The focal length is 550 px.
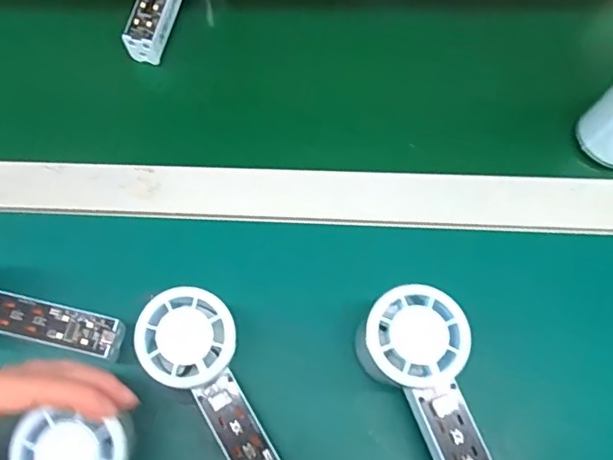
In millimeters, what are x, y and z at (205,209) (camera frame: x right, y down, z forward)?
(-79, -15, 413)

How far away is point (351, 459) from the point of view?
0.367 m

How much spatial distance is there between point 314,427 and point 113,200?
0.222 meters

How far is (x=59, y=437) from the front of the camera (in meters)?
0.273

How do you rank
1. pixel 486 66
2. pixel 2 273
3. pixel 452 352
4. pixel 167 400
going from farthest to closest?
pixel 486 66 > pixel 2 273 > pixel 167 400 > pixel 452 352

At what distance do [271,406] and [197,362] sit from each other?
88mm

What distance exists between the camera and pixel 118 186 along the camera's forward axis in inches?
16.19

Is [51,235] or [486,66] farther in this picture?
[486,66]

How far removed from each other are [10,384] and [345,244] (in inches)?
10.18

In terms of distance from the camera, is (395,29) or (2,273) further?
(395,29)

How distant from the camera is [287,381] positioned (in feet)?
1.268

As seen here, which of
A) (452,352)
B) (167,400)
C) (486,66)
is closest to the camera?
(452,352)

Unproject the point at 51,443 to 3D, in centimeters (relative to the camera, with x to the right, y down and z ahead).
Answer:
(-13.3, 11.1, 27.1)

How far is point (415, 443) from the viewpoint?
0.368m

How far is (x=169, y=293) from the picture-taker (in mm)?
320

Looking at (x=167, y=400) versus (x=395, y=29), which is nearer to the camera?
(x=167, y=400)

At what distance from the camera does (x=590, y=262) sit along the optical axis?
42.6 centimetres

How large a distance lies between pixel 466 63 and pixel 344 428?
407mm

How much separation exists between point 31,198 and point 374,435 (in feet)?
1.014

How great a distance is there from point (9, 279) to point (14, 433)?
15.9 cm

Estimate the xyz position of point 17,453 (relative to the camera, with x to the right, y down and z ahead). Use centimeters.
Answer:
(-14.9, 11.5, 26.6)

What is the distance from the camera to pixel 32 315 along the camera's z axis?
33.7 cm

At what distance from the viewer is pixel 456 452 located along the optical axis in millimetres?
315
